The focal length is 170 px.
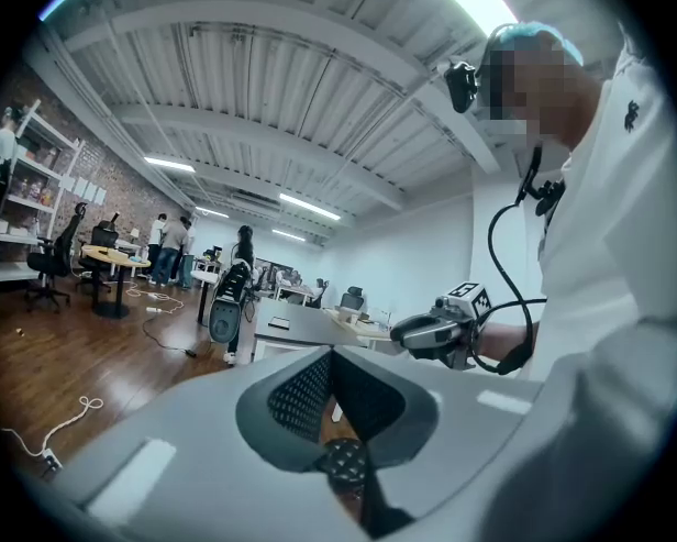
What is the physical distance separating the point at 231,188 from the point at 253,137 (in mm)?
2628

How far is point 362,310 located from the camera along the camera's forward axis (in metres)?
2.840

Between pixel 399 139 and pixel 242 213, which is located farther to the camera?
pixel 242 213

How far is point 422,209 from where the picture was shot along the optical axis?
6.813ft

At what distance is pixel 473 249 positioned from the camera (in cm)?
125.7

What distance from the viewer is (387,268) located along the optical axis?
8.230 feet

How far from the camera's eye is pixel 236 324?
4.774 ft

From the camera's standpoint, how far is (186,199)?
356.1cm

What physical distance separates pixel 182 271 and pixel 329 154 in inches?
150.29

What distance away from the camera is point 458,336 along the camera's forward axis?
243 mm

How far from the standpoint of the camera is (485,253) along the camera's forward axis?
1.153m

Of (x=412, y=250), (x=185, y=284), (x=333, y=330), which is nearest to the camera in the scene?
(x=333, y=330)

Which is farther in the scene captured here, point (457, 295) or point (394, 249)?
point (394, 249)

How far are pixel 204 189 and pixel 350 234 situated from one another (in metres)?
3.840

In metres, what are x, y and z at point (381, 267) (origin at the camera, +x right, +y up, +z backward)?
(0.696, 0.053, -2.622)

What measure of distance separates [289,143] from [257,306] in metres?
3.474

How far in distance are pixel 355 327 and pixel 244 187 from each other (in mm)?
3289

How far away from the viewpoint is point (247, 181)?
286.6 centimetres

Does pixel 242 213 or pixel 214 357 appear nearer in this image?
pixel 214 357

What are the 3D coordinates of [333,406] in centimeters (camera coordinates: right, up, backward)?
(-3.9, -116.9, -121.0)

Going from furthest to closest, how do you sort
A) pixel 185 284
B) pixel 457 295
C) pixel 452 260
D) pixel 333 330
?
pixel 185 284 → pixel 452 260 → pixel 333 330 → pixel 457 295

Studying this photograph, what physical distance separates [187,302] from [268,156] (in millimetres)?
2917

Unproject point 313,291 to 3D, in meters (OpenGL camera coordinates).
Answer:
(-0.612, -0.519, -4.067)
